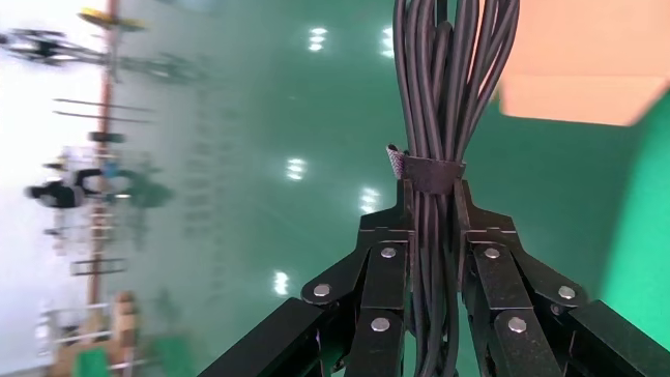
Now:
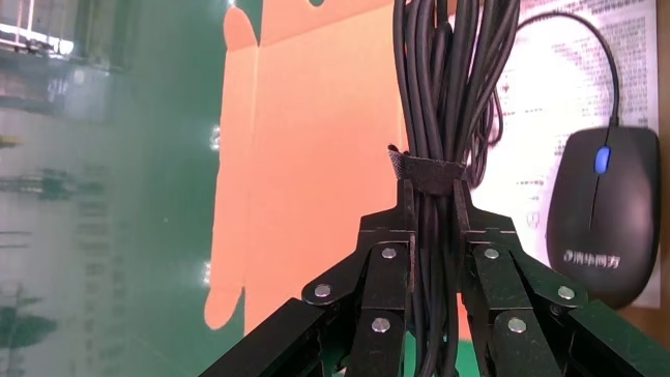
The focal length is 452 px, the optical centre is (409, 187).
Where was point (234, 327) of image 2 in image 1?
hidden
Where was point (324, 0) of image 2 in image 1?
out of view
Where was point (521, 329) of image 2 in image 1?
on the gripper
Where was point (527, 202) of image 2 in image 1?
out of view
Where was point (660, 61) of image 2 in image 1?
out of view
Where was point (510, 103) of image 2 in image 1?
out of view
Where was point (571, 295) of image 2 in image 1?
on the gripper
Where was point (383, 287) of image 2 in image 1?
on the gripper
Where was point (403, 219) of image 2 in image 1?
on the gripper
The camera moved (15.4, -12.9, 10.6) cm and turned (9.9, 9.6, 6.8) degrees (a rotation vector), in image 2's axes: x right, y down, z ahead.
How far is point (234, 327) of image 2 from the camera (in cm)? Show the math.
Match in image 1: hidden, so can't triangulate
Depth by eye ~ 50.3 cm
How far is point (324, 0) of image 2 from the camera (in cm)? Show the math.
Match in image 1: out of view, so can't triangulate
Depth by eye ~ 43.4 cm
